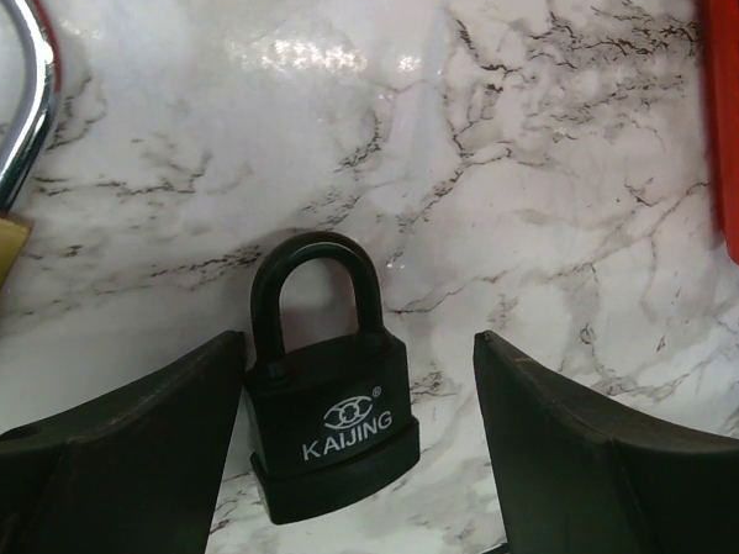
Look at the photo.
Question: If the image is rotated 180 degrees, which side of the black padlock @ x=334, y=427 does the brass padlock @ x=3, y=236 end up on: right or left?
Answer: right

Question: If the black padlock @ x=334, y=427 is pushed straight away from the brass padlock @ x=3, y=236, which way does the black padlock @ x=334, y=427 slide in the image, left or right?
Answer: right

